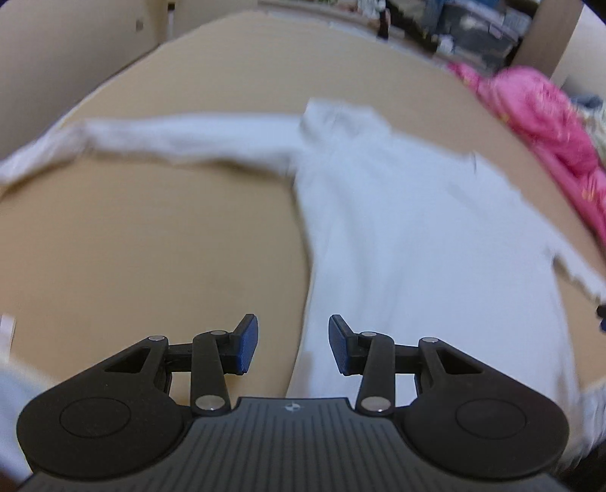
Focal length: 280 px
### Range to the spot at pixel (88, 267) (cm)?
20.5 centimeters

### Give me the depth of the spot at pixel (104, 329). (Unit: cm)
18.2 centimeters

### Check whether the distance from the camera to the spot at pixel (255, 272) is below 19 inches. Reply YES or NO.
YES

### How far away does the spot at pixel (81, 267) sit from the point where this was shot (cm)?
20.3 centimeters

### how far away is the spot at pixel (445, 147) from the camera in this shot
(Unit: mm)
487 millimeters

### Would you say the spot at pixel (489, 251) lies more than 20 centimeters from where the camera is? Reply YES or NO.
YES

